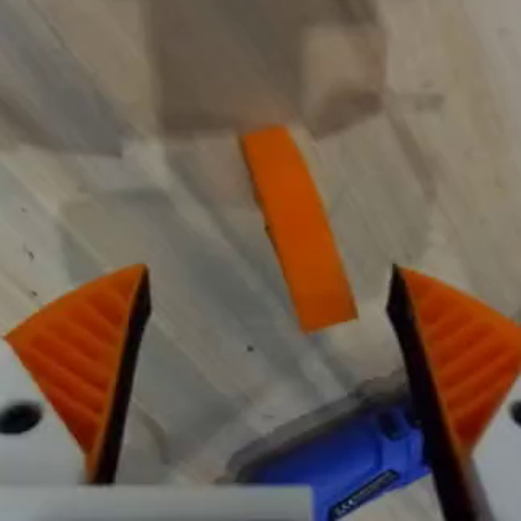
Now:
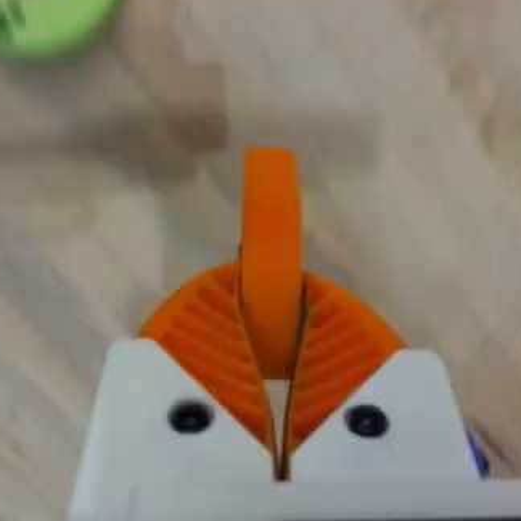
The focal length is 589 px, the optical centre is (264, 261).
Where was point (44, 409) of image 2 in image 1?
[68, 253]
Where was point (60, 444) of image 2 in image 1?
hidden
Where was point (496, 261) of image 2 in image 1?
out of view
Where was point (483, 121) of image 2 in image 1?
out of view
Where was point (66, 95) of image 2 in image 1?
out of view
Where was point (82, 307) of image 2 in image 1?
[130, 134]
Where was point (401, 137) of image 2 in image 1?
out of view
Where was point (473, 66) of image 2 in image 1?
out of view
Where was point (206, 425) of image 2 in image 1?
on the gripper
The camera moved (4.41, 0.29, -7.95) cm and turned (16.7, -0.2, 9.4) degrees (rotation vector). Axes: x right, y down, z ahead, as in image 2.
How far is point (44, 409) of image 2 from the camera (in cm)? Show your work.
Same point in image 1: (68, 253)
Lens distortion: small
With the camera's turn undone = (68, 253) rotated by (-16.7, 0.2, -9.4) degrees = (77, 462)
Disparity in y = 462 − 409 = 53 px
Pixels from centre = 462 − 261 = 201 px
Depth = (focal length × move down − pixels from centre × move ahead) ÷ disparity = (589 × 0.29 − 201 × (-7.95)) ÷ 53 = (170.81 − (-1597.95)) ÷ 53 = 1768.76 ÷ 53 = 33.4 cm
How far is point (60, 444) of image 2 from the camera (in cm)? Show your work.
Same point in image 1: hidden, so can't triangulate
Depth by eye ≈ 34.1 cm
